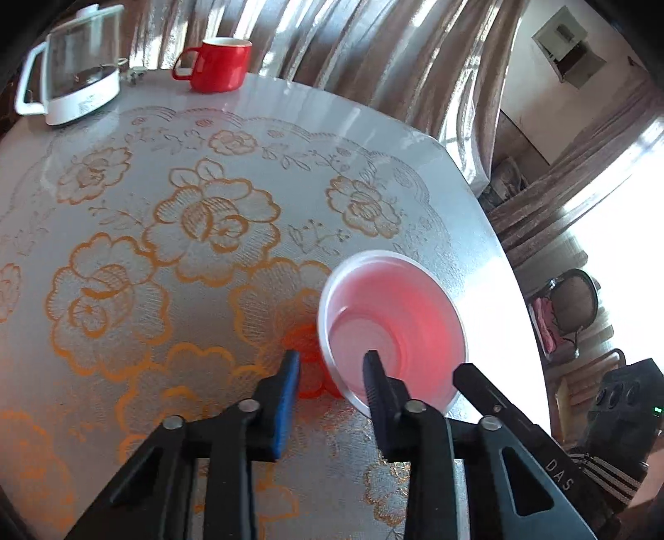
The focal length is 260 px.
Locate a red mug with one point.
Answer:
(220,65)

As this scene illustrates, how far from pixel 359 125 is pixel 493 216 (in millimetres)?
2106

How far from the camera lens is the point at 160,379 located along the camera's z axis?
122 mm

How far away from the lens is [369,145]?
347 mm

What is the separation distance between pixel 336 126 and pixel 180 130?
0.229 metres

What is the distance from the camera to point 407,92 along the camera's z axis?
1.066 m

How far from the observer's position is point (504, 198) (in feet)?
5.952

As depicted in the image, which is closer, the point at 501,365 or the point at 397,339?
the point at 397,339

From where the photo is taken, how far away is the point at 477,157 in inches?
54.35

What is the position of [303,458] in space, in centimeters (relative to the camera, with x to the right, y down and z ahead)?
(-1.6, 10.8, 13.6)

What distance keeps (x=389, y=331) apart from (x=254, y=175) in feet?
0.626

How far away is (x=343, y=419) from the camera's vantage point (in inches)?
6.24

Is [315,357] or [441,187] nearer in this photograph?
[315,357]

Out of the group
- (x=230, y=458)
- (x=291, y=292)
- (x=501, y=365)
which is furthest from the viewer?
(x=501, y=365)

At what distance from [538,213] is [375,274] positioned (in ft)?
7.434

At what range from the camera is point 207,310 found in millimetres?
154

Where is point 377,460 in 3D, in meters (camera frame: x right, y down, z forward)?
(0.035, 0.124, 0.152)

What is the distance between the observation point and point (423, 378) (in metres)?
0.173
